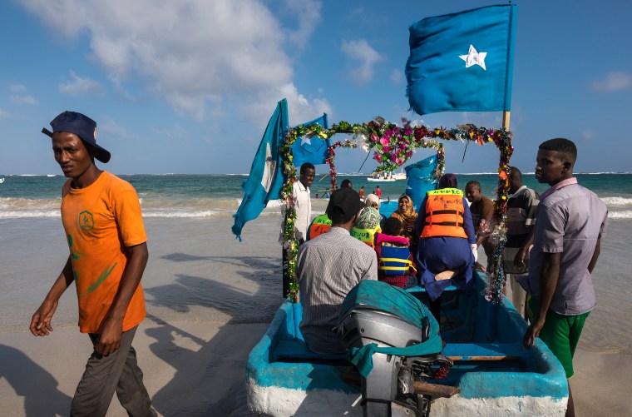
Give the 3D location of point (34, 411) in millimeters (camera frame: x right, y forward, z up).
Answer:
(-2565, 3709, -1849)

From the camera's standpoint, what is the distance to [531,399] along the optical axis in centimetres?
227

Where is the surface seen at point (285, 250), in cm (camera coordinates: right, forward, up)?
(-37, 497, -52)

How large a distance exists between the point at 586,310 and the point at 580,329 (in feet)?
0.56

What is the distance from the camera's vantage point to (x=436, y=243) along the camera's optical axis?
4312mm

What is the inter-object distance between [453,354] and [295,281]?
5.94 feet

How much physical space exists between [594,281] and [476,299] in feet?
16.1

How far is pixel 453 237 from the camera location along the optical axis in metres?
4.29

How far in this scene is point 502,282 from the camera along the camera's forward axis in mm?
3875

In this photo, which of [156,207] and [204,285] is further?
[156,207]

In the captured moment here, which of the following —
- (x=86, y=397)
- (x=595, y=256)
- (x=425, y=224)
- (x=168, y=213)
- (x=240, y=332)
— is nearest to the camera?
(x=86, y=397)

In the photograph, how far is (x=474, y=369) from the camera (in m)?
2.91

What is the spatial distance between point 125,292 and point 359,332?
1.38 m

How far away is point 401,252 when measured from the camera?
14.3 ft

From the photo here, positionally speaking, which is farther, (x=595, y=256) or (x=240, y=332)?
(x=240, y=332)

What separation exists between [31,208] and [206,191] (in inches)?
807

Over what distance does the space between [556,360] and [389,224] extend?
2.42 meters

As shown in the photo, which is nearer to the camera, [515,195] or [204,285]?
[515,195]

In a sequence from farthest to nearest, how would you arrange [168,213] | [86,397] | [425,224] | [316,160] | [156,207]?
[156,207], [168,213], [316,160], [425,224], [86,397]

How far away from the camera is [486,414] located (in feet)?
7.60

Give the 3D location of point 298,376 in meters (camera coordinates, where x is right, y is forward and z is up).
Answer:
(-0.11, 2.44, -1.01)

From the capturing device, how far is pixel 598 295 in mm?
6969

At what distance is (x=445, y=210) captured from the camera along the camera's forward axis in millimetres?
4336
